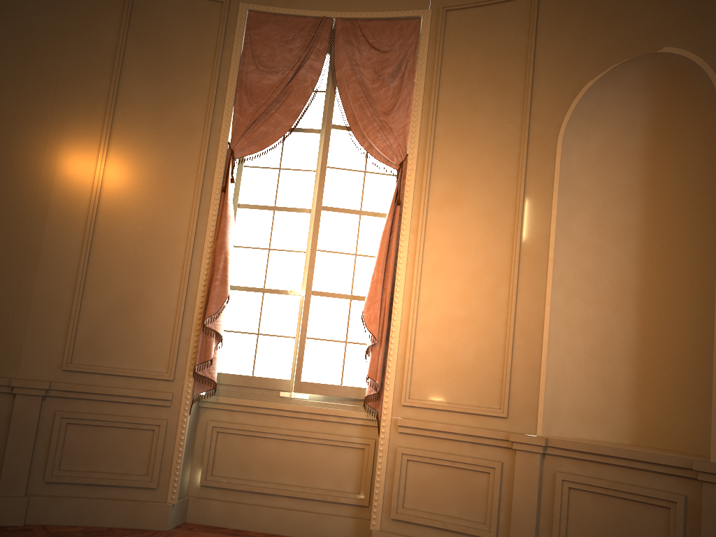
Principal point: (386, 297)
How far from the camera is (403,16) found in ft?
14.7

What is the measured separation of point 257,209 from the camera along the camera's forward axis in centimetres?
463

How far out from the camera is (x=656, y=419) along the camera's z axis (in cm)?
365

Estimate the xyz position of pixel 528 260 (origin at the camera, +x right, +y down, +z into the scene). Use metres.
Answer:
(0.88, -0.23, 3.83)

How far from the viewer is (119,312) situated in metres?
4.19

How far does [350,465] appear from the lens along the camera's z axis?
4.30 m

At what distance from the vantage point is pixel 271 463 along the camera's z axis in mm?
4352

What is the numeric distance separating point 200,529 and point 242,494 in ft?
1.15

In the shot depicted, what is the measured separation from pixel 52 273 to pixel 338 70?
2413 mm

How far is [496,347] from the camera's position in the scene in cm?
384

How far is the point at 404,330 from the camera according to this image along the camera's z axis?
4.11 m

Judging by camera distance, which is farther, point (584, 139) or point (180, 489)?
point (180, 489)

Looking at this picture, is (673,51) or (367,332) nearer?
(673,51)

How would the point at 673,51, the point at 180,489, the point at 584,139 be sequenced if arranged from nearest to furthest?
the point at 673,51
the point at 584,139
the point at 180,489

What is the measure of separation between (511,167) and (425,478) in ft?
6.75

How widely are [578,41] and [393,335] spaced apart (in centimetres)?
220

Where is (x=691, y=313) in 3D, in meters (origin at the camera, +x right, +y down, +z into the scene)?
(1.75, 0.09, 3.57)

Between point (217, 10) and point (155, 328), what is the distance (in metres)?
2.37

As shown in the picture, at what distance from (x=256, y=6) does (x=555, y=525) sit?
408 centimetres

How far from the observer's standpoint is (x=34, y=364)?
157 inches

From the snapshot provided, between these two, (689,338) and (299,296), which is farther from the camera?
(299,296)

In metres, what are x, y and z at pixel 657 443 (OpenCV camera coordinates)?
(1.58, 0.86, 3.62)

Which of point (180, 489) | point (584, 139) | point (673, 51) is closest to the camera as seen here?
point (673, 51)
